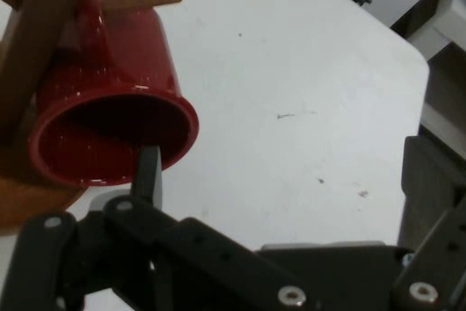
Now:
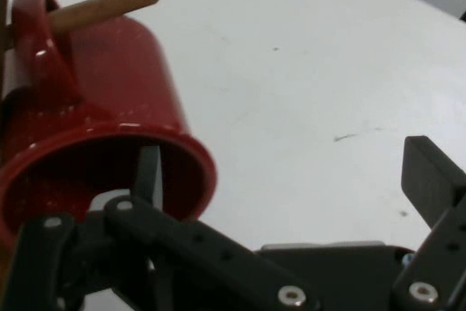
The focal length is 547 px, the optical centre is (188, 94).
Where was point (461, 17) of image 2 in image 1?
[392, 27]
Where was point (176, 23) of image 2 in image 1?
out of view
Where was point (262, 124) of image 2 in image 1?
[223, 97]
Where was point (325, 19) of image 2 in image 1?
[283, 13]
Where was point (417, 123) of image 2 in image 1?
[343, 112]
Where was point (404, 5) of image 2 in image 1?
[348, 10]
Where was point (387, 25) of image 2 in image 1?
[332, 26]
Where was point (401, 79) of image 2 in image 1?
[336, 74]
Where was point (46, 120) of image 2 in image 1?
[87, 77]
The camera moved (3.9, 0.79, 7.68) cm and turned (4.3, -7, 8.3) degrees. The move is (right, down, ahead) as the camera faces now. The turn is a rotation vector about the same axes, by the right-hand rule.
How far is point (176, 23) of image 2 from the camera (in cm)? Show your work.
In image 1: out of view, so can't triangulate
Estimated depth ≈ 47.2 cm
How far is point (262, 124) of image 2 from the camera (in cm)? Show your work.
In image 1: (223, 97)
Lens distortion: small
With the camera's turn undone = (223, 97) rotated by (-4.3, 7, -8.3) degrees = (294, 128)
Disparity in x = 294 - 262 = 32 px
Pixels from centre = 294 - 188 = 106 px
Depth = (focal length × move right - pixels from centre × move ahead) / disparity = (547 × 3.9 - 106 × 7.68) / 32 = (2133.3 - 814.08) / 32 = 1319.22 / 32 = 41.2 cm
